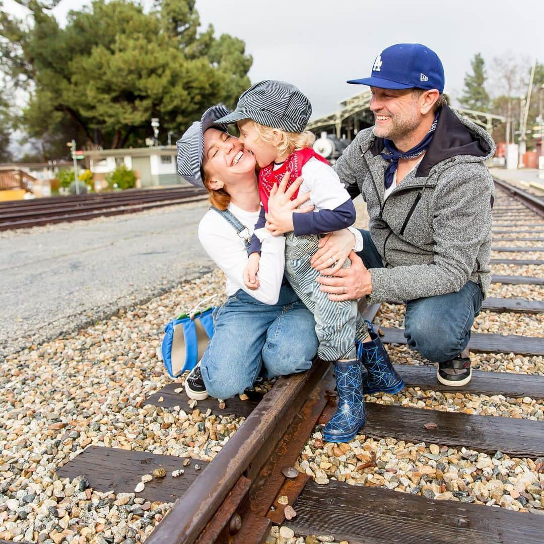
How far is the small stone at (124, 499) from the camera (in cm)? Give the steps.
Edges: (114, 504), (134, 494)
True span ≈ 8.5 cm
Span in pixels = sqrt((134 - 114)^2 + (504 - 494)^2) = 22 px
Focal length ≈ 520 px
Depth = focal length * true span / span in pixels = 520 * 8.5 / 22 = 200.9 cm
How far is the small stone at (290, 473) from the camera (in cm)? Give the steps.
Edges: (281, 472), (299, 472)
True span ≈ 6.7 cm
Span in pixels = 299 - 281 = 18 px
Depth = focal length * true span / span in pixels = 520 * 6.7 / 18 = 193.6 cm
